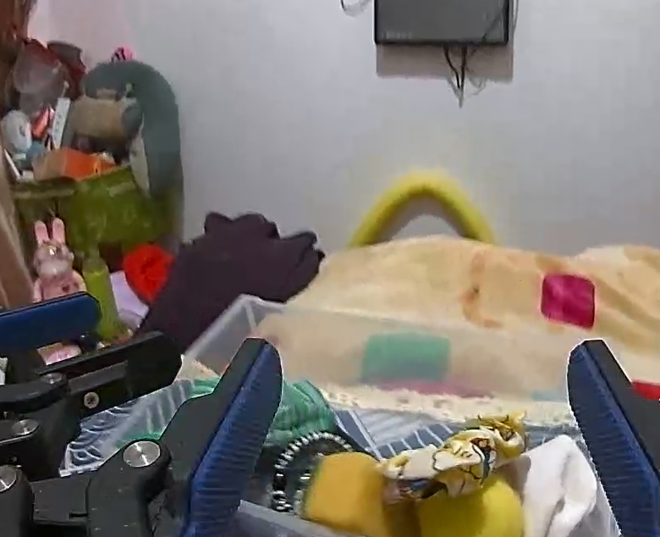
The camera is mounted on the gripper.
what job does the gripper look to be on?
handling small items in a clear bin

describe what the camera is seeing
Blue-padded gripper fingers are over a clear plastic bin of small soft items, with a cream blanket, a dark cloth pile and a heap of toys behind it.

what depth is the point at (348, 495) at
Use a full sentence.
The camera is separated from the point at (348, 495) by 210mm.

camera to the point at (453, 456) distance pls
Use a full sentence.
The point at (453, 456) sits 188mm from the camera.

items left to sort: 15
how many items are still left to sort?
There are 15 items left to sort.

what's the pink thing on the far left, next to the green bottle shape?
a pink bunny toy

